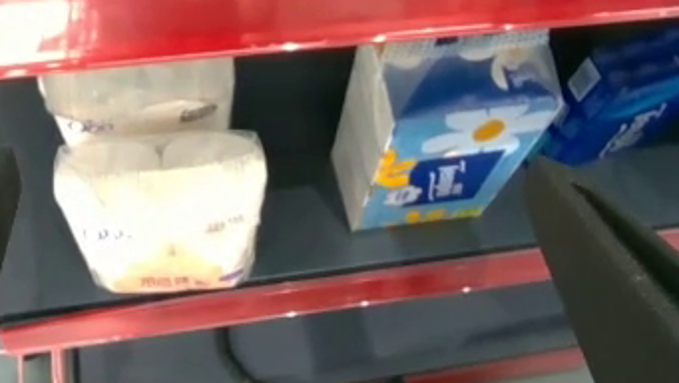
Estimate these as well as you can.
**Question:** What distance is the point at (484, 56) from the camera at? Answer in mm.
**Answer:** It's roughly 517mm from the lens.

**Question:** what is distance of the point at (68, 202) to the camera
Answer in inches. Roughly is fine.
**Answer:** 18in or so.

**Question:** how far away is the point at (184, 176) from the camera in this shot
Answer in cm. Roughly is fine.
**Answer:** Looks like 49cm.

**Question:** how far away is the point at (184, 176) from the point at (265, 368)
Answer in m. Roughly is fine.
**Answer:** They're about 0.59m apart.

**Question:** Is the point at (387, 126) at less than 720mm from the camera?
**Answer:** yes

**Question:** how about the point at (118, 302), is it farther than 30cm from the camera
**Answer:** yes

